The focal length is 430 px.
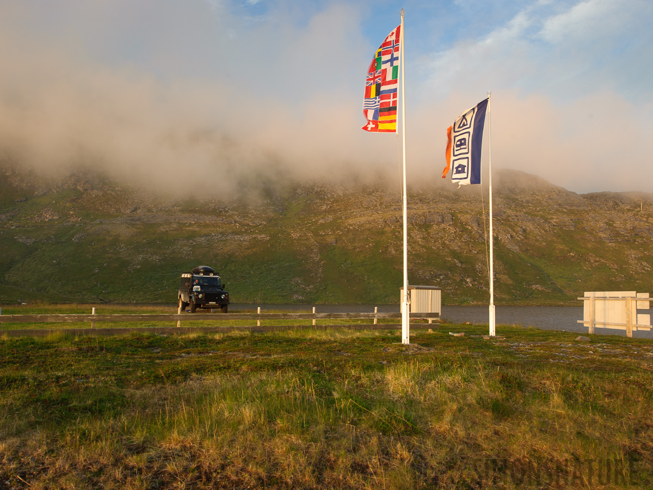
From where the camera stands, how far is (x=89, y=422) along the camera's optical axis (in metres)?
6.13

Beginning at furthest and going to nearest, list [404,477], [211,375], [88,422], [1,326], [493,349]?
[1,326] → [493,349] → [211,375] → [88,422] → [404,477]

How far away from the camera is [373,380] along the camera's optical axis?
8.96 meters

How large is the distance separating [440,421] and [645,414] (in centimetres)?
354

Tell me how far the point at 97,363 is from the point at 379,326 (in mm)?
15195

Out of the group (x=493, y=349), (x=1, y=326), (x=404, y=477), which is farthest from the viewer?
(x=1, y=326)

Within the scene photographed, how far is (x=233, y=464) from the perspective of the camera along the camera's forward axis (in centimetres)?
503

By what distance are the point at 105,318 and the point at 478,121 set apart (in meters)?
18.7

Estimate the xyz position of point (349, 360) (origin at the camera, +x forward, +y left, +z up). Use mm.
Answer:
(11371, -599, -3087)

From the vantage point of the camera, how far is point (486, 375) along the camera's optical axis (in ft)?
29.8

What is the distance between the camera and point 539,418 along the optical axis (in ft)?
22.2

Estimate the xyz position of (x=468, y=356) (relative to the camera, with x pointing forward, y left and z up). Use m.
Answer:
(12.14, -4.03, -3.17)

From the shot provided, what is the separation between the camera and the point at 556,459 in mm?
5392

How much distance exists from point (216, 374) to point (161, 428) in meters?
3.28

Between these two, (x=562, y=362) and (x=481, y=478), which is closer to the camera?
(x=481, y=478)

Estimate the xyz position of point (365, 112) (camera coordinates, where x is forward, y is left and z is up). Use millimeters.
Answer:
(17826, -1644, 5545)

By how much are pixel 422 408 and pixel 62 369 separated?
8.02 m

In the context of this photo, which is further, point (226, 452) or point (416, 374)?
point (416, 374)

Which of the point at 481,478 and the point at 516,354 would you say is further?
the point at 516,354

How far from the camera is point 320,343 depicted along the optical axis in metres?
16.0

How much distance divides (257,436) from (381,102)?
14.8 meters

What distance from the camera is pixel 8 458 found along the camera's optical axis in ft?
16.3

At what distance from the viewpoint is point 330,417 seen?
21.6ft
